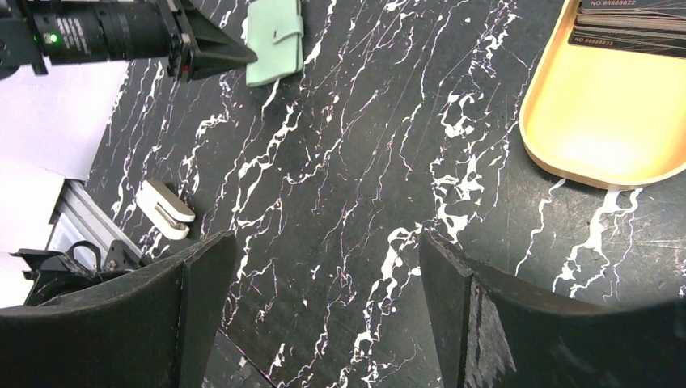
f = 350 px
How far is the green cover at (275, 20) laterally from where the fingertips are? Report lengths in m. Left: 0.071 m.
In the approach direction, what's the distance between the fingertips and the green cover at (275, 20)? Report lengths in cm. 35.7 cm.
